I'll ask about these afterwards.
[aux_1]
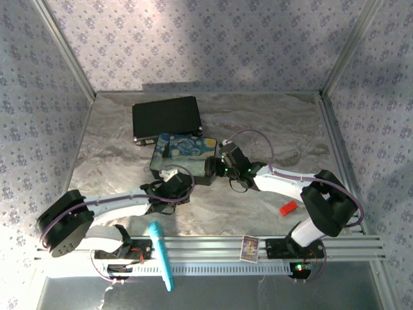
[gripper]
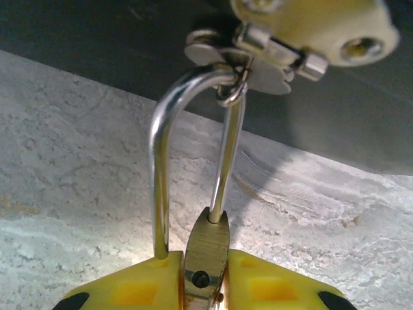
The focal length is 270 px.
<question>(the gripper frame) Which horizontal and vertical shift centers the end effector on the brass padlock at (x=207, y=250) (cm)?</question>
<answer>0.2 to the right, 1.3 up</answer>
